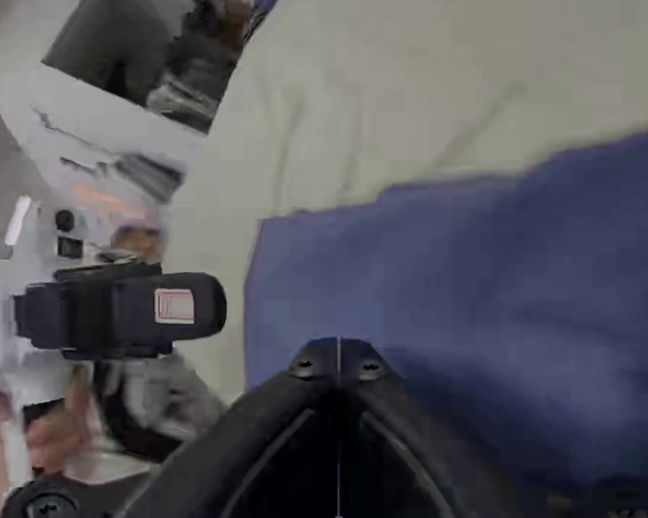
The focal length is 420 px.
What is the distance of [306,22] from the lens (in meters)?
0.597

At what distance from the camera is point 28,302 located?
202 mm

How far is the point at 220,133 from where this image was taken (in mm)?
952

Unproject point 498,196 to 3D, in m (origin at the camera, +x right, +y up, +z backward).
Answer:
(0.076, 0.025, -0.169)

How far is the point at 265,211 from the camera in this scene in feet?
1.463

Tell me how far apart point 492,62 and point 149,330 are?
23.4cm

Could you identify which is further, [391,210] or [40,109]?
[40,109]

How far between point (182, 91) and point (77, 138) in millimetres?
1505

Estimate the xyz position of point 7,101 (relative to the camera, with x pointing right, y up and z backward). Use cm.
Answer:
(-370.6, 157.6, -366.3)

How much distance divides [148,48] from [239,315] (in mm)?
6722

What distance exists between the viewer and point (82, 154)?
4.878 metres

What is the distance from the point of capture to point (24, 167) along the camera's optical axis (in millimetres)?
6696

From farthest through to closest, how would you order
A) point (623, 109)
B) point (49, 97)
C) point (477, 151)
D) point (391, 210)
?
point (49, 97) → point (391, 210) → point (477, 151) → point (623, 109)

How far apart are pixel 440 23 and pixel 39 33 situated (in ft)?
16.317

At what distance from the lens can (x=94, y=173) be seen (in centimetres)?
560.6

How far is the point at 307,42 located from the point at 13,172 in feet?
28.185

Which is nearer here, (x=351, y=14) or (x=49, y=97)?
(x=351, y=14)

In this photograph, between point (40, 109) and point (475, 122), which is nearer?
point (475, 122)

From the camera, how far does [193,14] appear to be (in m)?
4.329

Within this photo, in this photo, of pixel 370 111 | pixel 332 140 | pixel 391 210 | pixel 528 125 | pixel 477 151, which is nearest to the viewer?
pixel 528 125

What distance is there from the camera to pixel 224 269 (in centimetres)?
51.3

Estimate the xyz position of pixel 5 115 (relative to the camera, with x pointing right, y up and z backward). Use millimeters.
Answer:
(-4121, 1568, -4089)

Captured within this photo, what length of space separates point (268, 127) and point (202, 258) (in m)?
0.236
